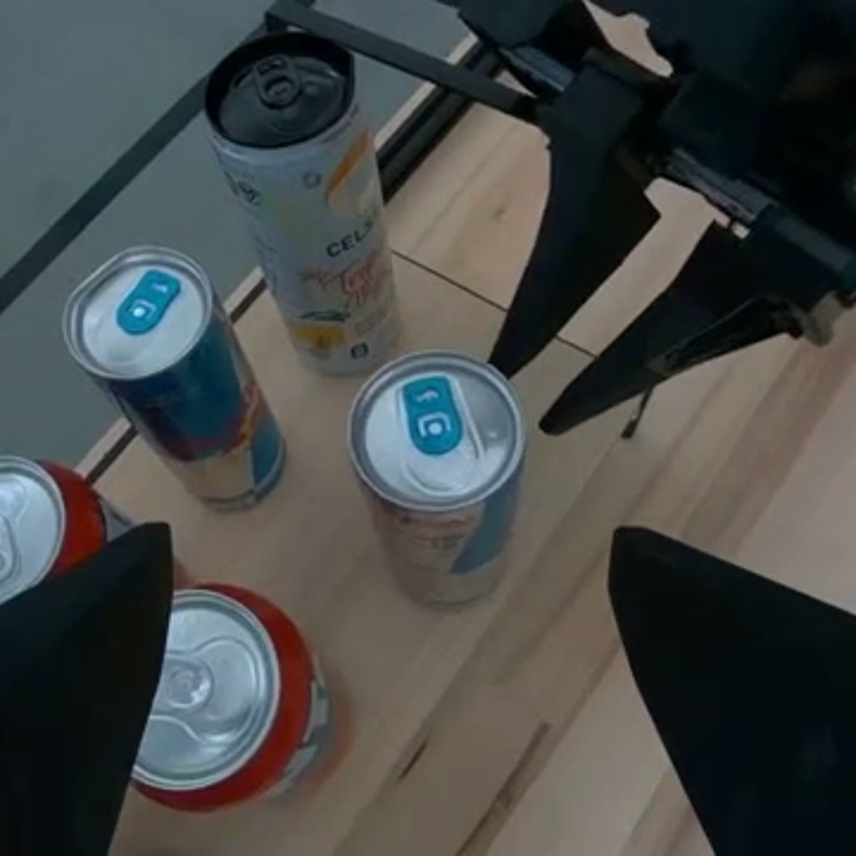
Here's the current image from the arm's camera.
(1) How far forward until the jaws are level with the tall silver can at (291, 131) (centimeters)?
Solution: About 17.9 cm, forward only.
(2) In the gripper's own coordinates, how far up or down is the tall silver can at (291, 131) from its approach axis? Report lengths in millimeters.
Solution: You'd move 63 mm up.
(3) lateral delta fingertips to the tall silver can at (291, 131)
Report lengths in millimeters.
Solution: 27 mm left.
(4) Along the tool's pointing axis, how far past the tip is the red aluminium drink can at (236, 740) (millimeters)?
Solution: Roughly 68 mm ahead of the tips.
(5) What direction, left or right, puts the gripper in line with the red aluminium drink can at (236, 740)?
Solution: The answer is left.
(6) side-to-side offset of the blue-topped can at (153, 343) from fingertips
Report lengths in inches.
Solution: It's 2.8 in left.
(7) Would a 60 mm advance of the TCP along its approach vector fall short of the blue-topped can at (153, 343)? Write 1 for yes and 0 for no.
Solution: 1
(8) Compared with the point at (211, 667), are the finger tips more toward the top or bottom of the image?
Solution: The finger tips are nearer the top of the image than the point at (211, 667).
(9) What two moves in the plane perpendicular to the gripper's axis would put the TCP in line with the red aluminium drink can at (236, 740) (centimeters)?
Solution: You'd move 3.8 cm left and 9.1 cm down.
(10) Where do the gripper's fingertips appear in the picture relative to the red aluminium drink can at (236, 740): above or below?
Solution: In the picture, the gripper's fingertips are above the red aluminium drink can at (236, 740).
